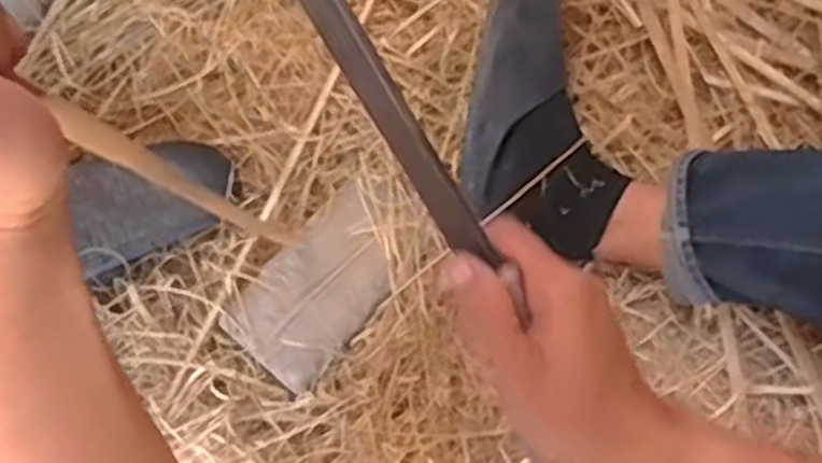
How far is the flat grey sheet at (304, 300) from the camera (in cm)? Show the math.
Edge pixels: (360, 187), (228, 334)
Physical size: about 18.5 cm
Size in pixels = sqrt((360 - 228)^2 + (334 - 187)^2) = 198 px
Focal length: about 860 px
Distance from the camera = focal length * physical size / size in pixels = 860 * 18.5 / 198 = 80.4 cm
